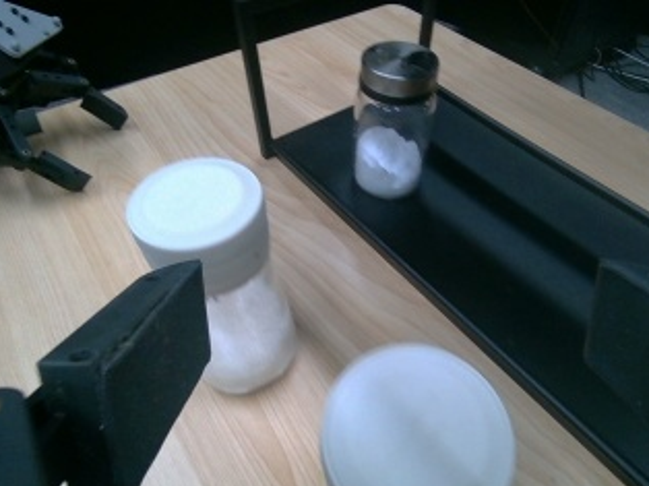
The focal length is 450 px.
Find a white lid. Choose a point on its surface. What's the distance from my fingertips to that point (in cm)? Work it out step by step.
Where the fingertips would meet: at (388, 274), depth ≈ 11.2 cm
White lid: at (416, 424), depth ≈ 12.2 cm
Ahead = object depth − fingertip depth = 12.2 − 11.2 = 1.0 cm
Right of the fingertips ≈ 0.9 cm
Down from the fingertips ≈ 4.2 cm
Distance = √(ahead² + right² + down²) = √(1.0² + 0.9² + 4.2²) = 4.4 cm
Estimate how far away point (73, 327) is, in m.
0.29
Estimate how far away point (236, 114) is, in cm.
44.5
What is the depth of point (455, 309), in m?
0.29
